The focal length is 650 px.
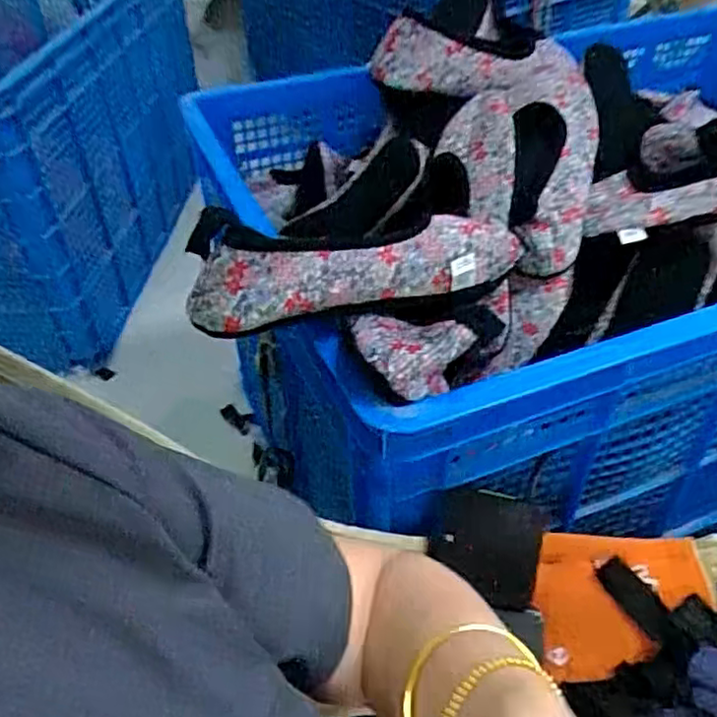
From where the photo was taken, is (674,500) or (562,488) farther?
(674,500)

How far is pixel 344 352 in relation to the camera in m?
0.485

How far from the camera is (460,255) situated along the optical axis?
0.479 metres

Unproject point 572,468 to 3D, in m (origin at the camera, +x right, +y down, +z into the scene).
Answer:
(0.194, 0.099, 0.588)

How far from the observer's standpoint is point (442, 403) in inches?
17.23

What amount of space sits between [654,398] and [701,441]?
0.155 meters

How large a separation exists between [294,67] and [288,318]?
0.740 metres

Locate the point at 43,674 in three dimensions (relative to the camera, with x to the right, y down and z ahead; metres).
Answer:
(-0.090, 0.090, 0.186)

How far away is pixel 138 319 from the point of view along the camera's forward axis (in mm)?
1163

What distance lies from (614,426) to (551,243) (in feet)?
0.557

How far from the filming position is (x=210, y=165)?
73.0 cm

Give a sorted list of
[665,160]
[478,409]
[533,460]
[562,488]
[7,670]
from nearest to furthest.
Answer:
1. [7,670]
2. [478,409]
3. [533,460]
4. [562,488]
5. [665,160]

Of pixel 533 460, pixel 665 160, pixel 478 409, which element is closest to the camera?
pixel 478 409

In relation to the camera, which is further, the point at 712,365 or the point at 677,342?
the point at 712,365

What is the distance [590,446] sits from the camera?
22.43 inches

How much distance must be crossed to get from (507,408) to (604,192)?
300 mm

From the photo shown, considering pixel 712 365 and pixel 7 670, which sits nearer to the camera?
pixel 7 670

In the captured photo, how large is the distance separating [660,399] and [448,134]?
1.104 ft

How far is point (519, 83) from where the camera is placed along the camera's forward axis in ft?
2.324

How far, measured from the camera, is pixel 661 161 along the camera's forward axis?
2.272 ft

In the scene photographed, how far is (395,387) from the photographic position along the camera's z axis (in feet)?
1.422

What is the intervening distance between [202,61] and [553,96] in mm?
1018

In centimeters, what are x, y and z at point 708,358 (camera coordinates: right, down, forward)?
(29.4, 0.0, 54.6)
